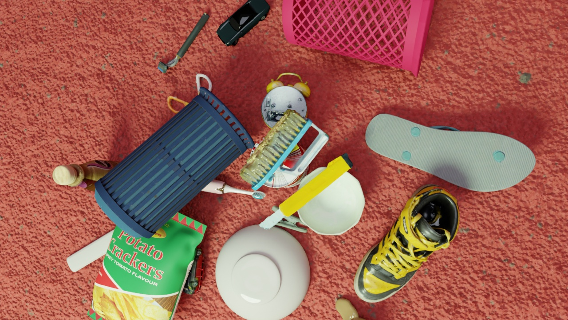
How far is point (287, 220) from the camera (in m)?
0.73
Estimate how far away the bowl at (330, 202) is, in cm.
71.4
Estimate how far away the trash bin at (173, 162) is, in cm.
69.4
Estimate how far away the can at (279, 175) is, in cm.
70.3
